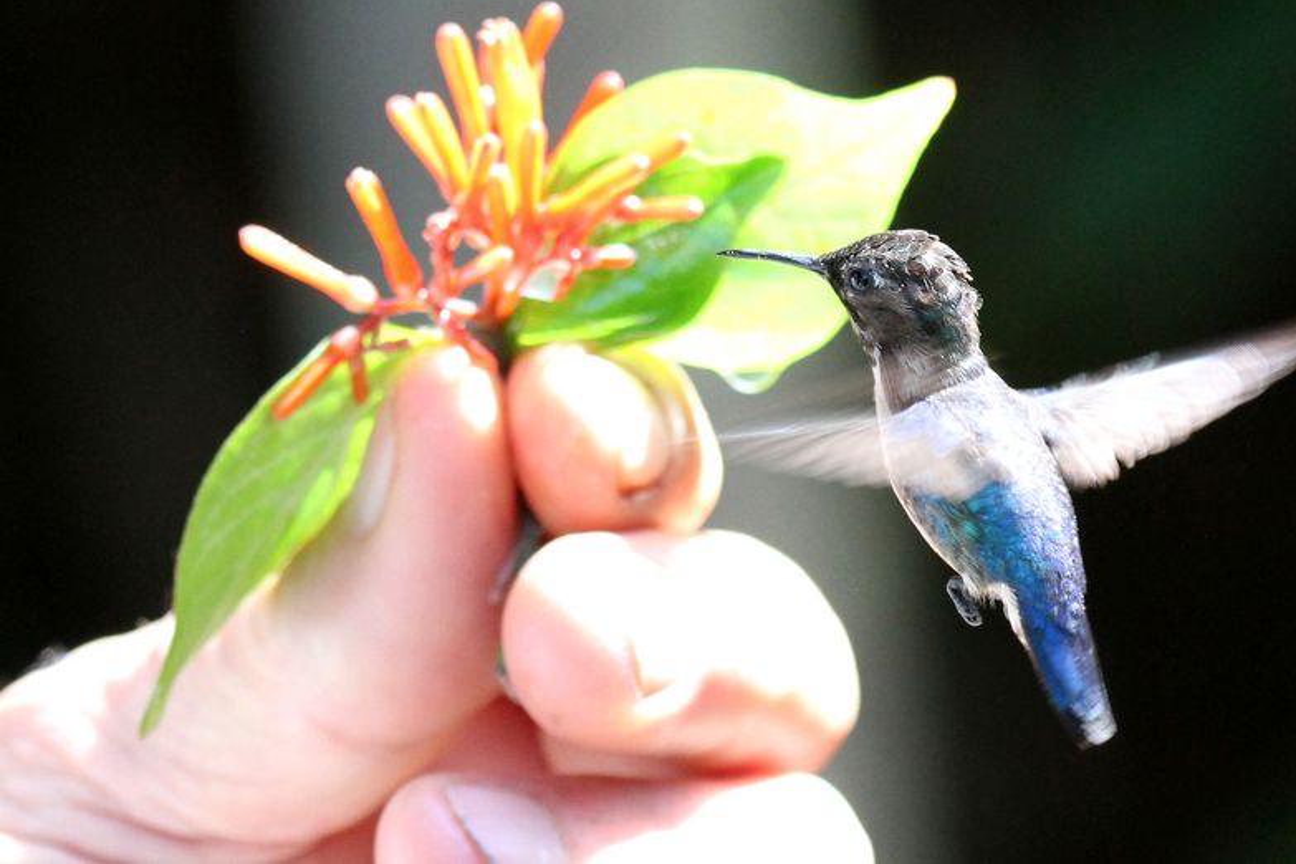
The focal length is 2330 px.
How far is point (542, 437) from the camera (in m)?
0.21
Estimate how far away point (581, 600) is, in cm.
20.8
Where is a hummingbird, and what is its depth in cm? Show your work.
Location: (1005, 442)
Opposite edges: (725, 250), (1113, 717)
Apparent size = √((1113 - 725)² + (717 - 250)²) = 607 px
Real size ≈ 5.5 cm
Depth = focal length · real size / apparent size = 2330 · 5.5 / 607 = 21.1 cm
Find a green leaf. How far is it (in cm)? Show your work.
Location: (270, 500)
Opposite edges: (141, 730), (389, 328)
Apparent size = √((389 - 141)² + (730 - 328)²) = 472 px
Real size ≈ 4.0 cm
Depth = focal length · real size / apparent size = 2330 · 4.0 / 472 = 19.7 cm
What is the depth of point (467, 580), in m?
0.22
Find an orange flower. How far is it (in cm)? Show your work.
Location: (479, 204)
Opposite edges: (272, 411), (621, 78)
Apparent size = √((621 - 272)² + (411 - 78)²) = 482 px
Real size ≈ 4.1 cm
Depth = focal length · real size / apparent size = 2330 · 4.1 / 482 = 19.8 cm
